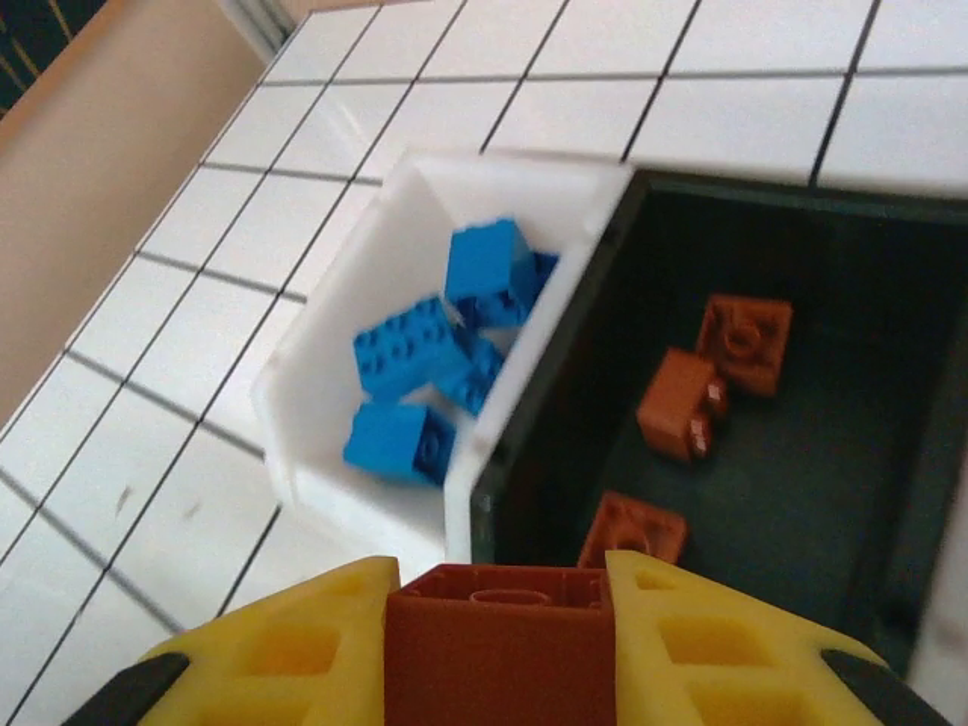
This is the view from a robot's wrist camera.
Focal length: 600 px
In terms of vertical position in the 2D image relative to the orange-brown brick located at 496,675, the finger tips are further up.
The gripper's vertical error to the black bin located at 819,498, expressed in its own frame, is 0.069 metres down.
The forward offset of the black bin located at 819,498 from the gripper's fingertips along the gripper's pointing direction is 0.109 metres.
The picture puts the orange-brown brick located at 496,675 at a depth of 0.071 metres.
